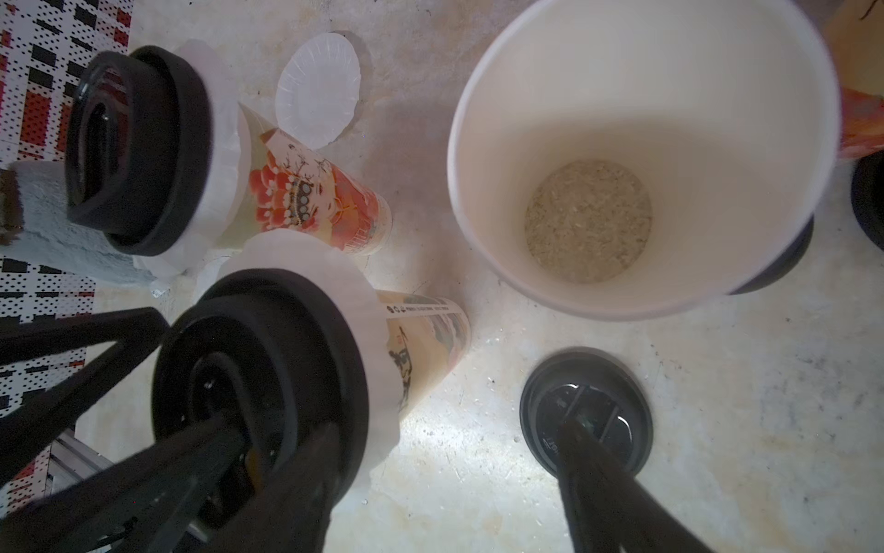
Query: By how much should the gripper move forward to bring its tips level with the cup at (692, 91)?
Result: 5.1 centimeters along the approach axis.
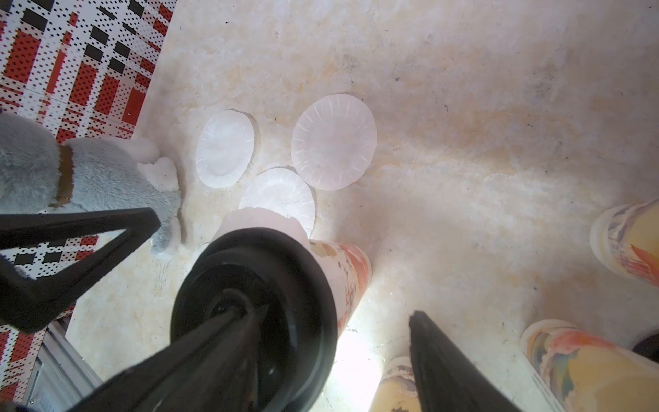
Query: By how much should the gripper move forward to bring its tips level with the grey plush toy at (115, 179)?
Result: 22.2 centimeters along the approach axis.
